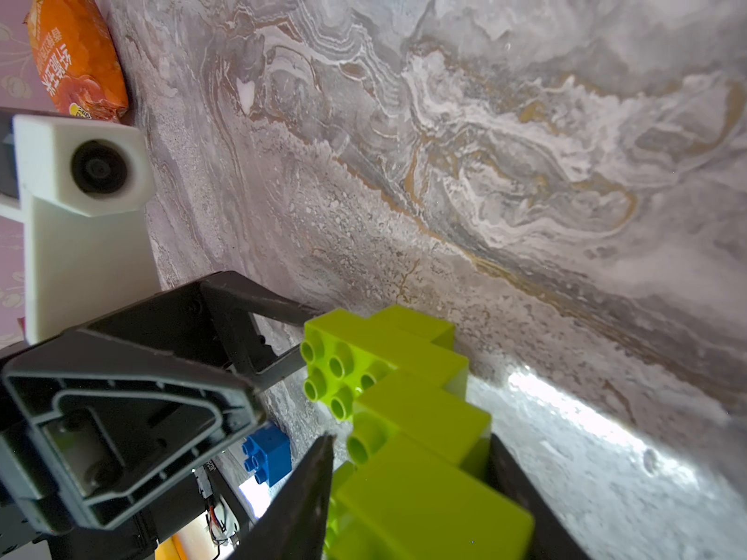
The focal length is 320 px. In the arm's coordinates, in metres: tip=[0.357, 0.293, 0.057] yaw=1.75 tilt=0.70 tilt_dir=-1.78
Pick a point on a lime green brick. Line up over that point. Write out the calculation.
Lime green brick: at (403, 405)
Going straight down, the gripper lands at: (471, 385)
Gap right in the picture ≈ 0.002 m
Gap up in the picture ≈ 0.018 m (as if seen from straight overhead; perspective puts the point's pixel below the landing spot)
Picture right, in the arm's axes = (cos(yaw), sin(yaw)) = (cos(1.75), sin(1.75)) = (-0.178, 0.984)
Picture up, in the arm's axes = (-sin(yaw), cos(yaw)) = (-0.984, -0.178)
Move = gap right · picture right + gap up · picture up = 0.002 · (-0.178, 0.984) + 0.018 · (-0.984, -0.178) = (-0.018, -0.001) m
Target = tip + move = (0.357, 0.293) + (-0.018, -0.001) = (0.339, 0.292) m
Length of the move = √((-0.018)² + (-0.001)²) = 0.018 m
Lined up before moving (within 0.02 m)? 0.018 < 0.02, so yes
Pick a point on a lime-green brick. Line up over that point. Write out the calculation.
Lime-green brick: at (421, 512)
Going straight down, the gripper lands at: (471, 385)
Gap right in the picture ≈ 0.021 m (as if seen from straight overhead; perspective puts the point's pixel left of the landing spot)
Gap up in the picture ≈ 0.013 m (as if seen from straight overhead; perspective puts the point's pixel below the landing spot)
Picture right, in the arm's axes = (cos(yaw), sin(yaw)) = (cos(1.75), sin(1.75)) = (-0.178, 0.984)
Picture up, in the arm's axes = (-sin(yaw), cos(yaw)) = (-0.984, -0.178)
Move = gap right · picture right + gap up · picture up = 0.021 · (-0.178, 0.984) + 0.013 · (-0.984, -0.178) = (-0.017, 0.018) m
Target = tip + move = (0.357, 0.293) + (-0.017, 0.018) = (0.340, 0.311) m
Length of the move = √((-0.017)² + 0.018²) = 0.025 m
Lined up before moving (within 0.02 m)? 0.025 ≥ 0.02, so no
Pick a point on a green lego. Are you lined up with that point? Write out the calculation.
Green lego: at (353, 348)
Going straight down, the gripper lands at: (471, 385)
Gap right in the picture ≈ -0.028 m
Gap up in the picture ≈ 0.021 m
Picture right, in the arm's axes = (cos(yaw), sin(yaw)) = (cos(1.75), sin(1.75)) = (-0.178, 0.984)
Picture up, in the arm's axes = (-sin(yaw), cos(yaw)) = (-0.984, -0.178)
Move = gap right · picture right + gap up · picture up = -0.028 · (-0.178, 0.984) + 0.021 · (-0.984, -0.178) = (-0.016, -0.031) m
Target = tip + move = (0.357, 0.293) + (-0.016, -0.031) = (0.341, 0.262) m
Length of the move = √((-0.016)² + (-0.031)²) = 0.035 m
Lined up (within 0.02 m)? 0.035 ≥ 0.02, so no
